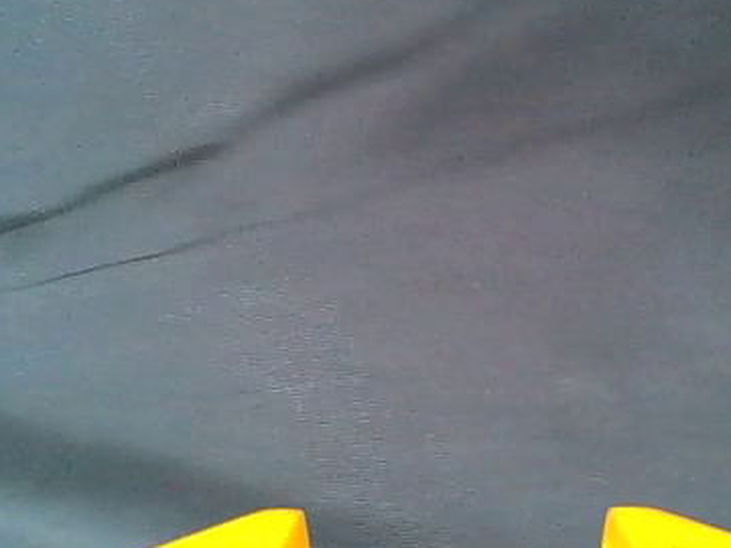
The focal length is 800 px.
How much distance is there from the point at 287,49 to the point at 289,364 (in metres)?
0.062

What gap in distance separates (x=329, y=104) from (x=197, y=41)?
31mm

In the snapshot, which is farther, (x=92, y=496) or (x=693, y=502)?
(x=92, y=496)

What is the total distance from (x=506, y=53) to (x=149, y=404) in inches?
4.30

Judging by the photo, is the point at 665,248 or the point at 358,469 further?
the point at 358,469

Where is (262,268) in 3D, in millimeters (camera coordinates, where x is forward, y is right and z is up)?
(163, -20, 1)

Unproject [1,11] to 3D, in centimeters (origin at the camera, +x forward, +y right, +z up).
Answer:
(17.5, -7.7, 5.6)

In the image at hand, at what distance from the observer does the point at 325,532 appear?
171 mm

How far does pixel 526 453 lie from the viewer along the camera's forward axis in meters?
0.149

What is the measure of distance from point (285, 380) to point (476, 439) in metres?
0.041

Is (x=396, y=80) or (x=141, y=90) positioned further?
(x=141, y=90)

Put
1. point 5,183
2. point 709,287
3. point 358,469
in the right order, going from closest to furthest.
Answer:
point 709,287 < point 358,469 < point 5,183

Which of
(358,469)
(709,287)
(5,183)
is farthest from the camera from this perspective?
(5,183)

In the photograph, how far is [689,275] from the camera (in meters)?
0.130

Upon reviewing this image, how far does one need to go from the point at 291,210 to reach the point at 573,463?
72 millimetres

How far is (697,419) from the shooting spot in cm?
13.4

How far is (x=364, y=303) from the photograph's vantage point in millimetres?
156

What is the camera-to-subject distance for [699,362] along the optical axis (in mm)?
132

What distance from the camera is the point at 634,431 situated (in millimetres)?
139

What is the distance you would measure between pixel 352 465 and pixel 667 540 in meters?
0.093

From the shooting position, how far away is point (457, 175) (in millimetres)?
142

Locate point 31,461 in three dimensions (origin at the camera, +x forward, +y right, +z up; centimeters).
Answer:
(20.1, -8.0, -4.5)

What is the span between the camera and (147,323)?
17.8 cm
